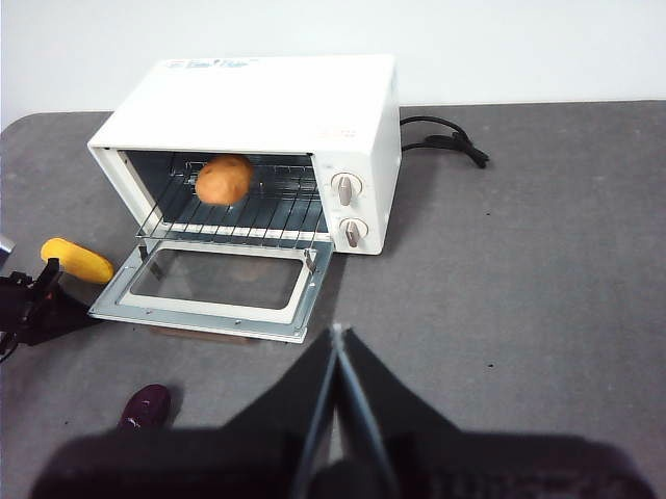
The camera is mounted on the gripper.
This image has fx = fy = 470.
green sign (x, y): green sign not found
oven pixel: (261,140)
